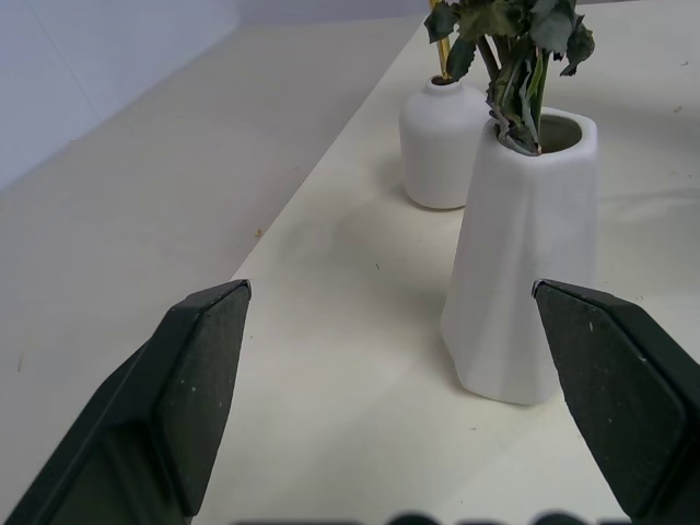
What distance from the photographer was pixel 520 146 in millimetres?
146

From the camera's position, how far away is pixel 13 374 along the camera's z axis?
29.9 centimetres

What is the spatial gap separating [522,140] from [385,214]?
21.1 cm

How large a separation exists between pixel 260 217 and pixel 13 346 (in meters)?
0.21

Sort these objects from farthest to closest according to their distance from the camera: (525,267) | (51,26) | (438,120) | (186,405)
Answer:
(51,26) → (438,120) → (525,267) → (186,405)

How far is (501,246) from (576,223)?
1.08 inches

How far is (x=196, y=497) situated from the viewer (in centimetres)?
6.8

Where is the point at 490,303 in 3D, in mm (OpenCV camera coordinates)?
(59, 16, 183)

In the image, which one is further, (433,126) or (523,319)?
(433,126)

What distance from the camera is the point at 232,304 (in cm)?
9.0

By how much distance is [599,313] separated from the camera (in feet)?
0.25

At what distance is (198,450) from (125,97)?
28.86 inches

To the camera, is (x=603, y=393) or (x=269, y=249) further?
(x=269, y=249)

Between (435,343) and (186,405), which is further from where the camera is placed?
(435,343)

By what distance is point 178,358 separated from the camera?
0.213 ft

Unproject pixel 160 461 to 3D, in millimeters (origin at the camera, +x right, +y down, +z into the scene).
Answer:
(-27, 28, 60)

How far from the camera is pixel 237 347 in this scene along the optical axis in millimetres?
93

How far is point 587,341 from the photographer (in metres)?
0.08

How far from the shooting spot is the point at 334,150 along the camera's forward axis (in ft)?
1.45

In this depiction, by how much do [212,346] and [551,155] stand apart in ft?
0.41

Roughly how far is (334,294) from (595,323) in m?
0.23

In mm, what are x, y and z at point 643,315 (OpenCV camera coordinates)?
(51, 9, 74)

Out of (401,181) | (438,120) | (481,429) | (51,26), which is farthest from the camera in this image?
(51,26)
